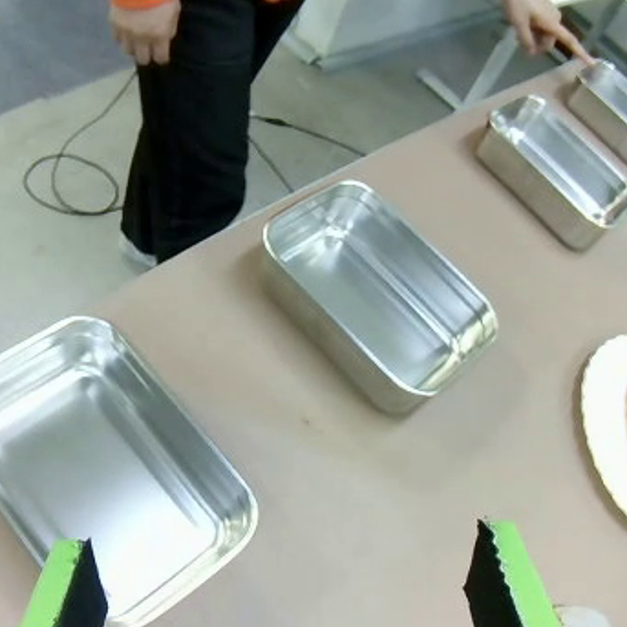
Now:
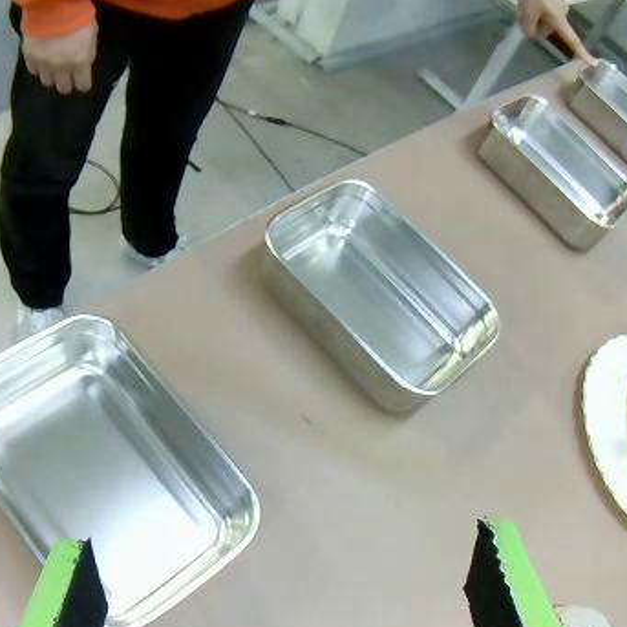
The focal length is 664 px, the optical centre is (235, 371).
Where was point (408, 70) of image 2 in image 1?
[407, 70]
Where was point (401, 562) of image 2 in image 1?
[399, 562]
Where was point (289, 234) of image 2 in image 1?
[287, 236]
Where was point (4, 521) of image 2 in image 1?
[3, 523]
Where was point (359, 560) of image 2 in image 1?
[357, 561]
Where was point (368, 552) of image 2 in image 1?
[366, 553]
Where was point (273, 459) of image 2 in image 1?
[271, 460]
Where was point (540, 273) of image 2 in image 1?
[538, 273]
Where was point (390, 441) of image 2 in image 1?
[388, 442]
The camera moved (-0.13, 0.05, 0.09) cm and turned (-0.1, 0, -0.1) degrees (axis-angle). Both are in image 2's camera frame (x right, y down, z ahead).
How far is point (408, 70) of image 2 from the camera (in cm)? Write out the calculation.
In image 1: (407, 70)
Lens distortion: too large to triangulate
Depth by eye: about 223.9 cm
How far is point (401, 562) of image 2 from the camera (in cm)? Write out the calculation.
In image 1: (399, 562)
Lens distortion: too large to triangulate
Depth by eye: about 45.5 cm
